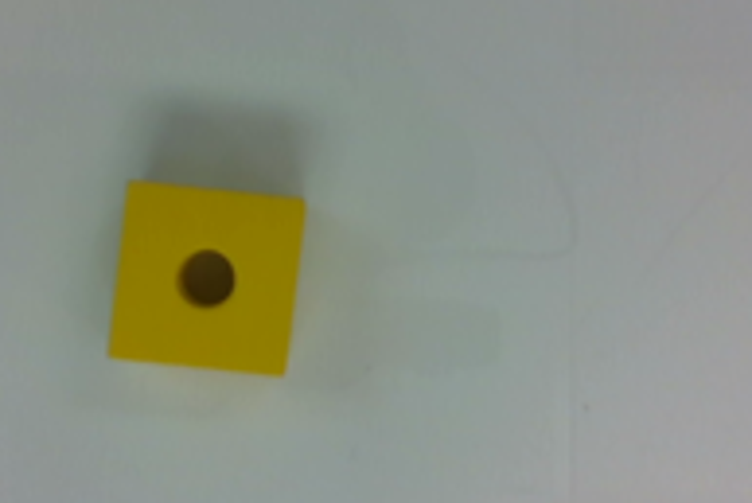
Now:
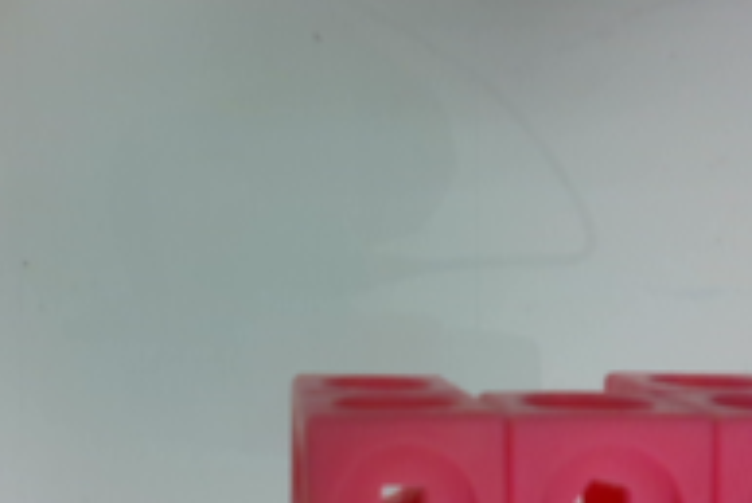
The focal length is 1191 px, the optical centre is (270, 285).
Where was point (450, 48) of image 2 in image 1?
[681, 415]
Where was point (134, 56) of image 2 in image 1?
[456, 423]
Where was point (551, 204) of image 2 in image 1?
out of view
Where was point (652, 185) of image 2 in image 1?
out of view
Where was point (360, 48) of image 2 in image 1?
[616, 415]
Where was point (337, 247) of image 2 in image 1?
out of view
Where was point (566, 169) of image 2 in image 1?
out of view
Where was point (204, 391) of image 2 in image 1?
out of view
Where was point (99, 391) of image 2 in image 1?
out of view
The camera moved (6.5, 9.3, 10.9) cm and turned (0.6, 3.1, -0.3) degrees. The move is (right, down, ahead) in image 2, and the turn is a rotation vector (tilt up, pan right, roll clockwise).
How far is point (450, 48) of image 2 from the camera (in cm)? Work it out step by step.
Match in image 1: (681, 415)
Lens distortion: small
Corrected for the turn = (681, 415) rotated by (-0.6, -3.1, 0.3) degrees = (610, 427)
Parallax in y = 427 - 48 = 379 px
Pixels from centre = 427 - 285 = 142 px
Depth = (focal length * move down - pixels from centre * move ahead) / parallax = (1191 * 9.3 - 142 * 10.9) / 379 = (11076.3 - 1547.8) / 379 = 9528.5 / 379 = 25.1 cm
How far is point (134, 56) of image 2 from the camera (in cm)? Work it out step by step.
Match in image 1: (456, 423)
Lens distortion: small
Corrected for the turn = (456, 423) rotated by (-0.6, -3.1, 0.3) degrees = (390, 435)
Parallax in y = 435 - 56 = 379 px
Pixels from centre = 435 - 285 = 150 px
Depth = (focal length * move down - pixels from centre * move ahead) / parallax = (1191 * 9.3 - 150 * 10.9) / 379 = (11076.3 - 1635) / 379 = 9441.3 / 379 = 24.9 cm
